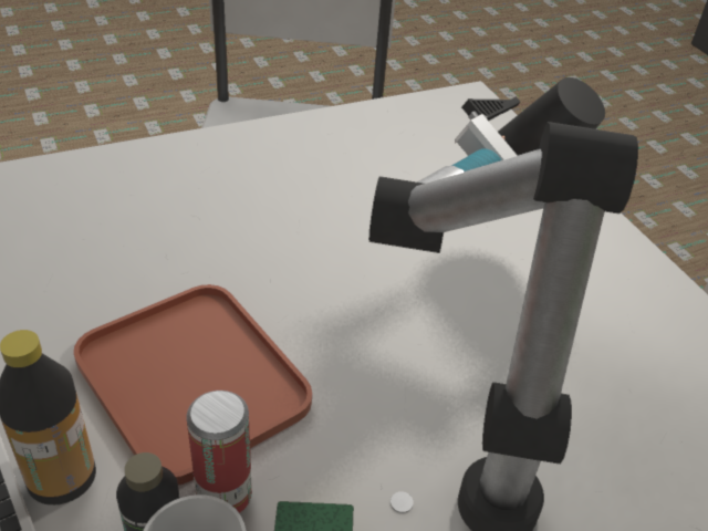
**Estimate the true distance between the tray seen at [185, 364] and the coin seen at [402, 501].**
0.290 metres

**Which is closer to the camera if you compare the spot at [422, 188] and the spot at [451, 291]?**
The spot at [422, 188]

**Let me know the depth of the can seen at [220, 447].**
0.692 metres

